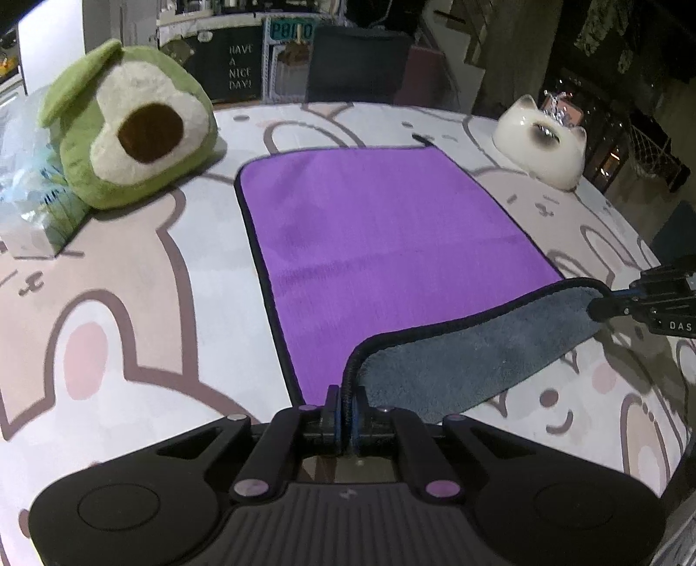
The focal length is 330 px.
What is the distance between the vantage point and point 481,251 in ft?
0.959

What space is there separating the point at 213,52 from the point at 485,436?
82.57 inches

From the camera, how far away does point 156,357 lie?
19.0 cm

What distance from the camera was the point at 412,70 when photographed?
57.73 inches

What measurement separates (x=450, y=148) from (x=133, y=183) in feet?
1.408

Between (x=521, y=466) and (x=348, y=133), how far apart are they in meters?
0.449

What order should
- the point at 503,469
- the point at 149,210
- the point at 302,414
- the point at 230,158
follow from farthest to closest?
the point at 230,158 → the point at 149,210 → the point at 302,414 → the point at 503,469

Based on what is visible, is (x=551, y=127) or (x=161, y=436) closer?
(x=161, y=436)

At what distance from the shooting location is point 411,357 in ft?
0.648

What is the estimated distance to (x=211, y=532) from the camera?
0.147ft

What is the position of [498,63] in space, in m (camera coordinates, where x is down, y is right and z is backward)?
(-2.267, 1.355, -1.994)

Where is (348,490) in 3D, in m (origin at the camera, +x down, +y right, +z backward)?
(0.036, 0.000, -0.061)

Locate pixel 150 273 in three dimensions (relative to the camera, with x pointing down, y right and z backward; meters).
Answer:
(-0.036, -0.158, -0.226)

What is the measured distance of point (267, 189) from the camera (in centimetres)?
29.6

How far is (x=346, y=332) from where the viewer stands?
21.7cm

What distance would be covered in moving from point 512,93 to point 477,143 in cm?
278.9

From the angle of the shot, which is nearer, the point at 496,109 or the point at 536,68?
the point at 536,68

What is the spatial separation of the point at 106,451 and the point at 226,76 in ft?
6.736

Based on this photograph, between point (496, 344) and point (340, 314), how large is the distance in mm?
117

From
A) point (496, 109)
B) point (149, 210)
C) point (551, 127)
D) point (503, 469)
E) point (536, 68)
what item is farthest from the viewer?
point (496, 109)

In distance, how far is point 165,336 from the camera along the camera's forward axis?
7.87 inches

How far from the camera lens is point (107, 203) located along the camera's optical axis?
23.7cm

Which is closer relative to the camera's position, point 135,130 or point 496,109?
point 135,130
